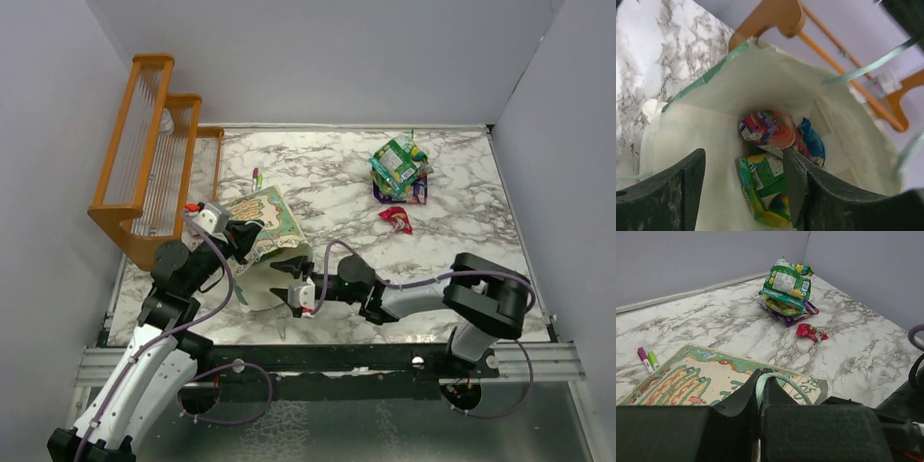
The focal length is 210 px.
How distant is the green snack packet located at (767, 189) from the gripper fingertips?
18 cm

